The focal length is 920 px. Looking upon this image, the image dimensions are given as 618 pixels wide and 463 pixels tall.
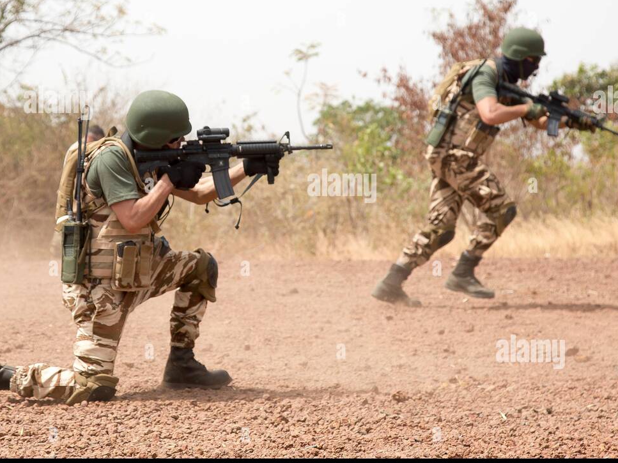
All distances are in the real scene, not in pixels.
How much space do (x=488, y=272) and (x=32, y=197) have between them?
5632 millimetres

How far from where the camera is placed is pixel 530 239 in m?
9.76

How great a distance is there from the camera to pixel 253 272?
8.61 meters

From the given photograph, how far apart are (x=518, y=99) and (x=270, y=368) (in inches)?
120

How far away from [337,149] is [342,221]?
3.58 ft

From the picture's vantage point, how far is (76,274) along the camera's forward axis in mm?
4193

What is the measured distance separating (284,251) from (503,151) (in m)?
2.87

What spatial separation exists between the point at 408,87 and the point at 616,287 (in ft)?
14.5

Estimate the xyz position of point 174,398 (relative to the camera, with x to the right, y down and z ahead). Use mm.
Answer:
(-649, 804, 4462)

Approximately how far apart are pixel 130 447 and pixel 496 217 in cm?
411

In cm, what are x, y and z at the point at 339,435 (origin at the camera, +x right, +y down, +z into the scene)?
(12, 83, 373)

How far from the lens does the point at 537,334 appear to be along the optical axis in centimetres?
613

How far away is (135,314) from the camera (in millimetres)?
6977

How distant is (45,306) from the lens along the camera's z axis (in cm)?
717

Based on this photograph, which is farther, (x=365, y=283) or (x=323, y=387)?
(x=365, y=283)

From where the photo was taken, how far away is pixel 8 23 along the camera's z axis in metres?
11.8

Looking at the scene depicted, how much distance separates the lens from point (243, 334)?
6.31 m

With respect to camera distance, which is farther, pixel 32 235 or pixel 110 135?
pixel 32 235

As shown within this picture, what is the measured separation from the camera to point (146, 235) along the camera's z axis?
4.30 metres

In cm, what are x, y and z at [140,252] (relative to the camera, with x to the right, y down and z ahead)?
(-77, 10, 422)
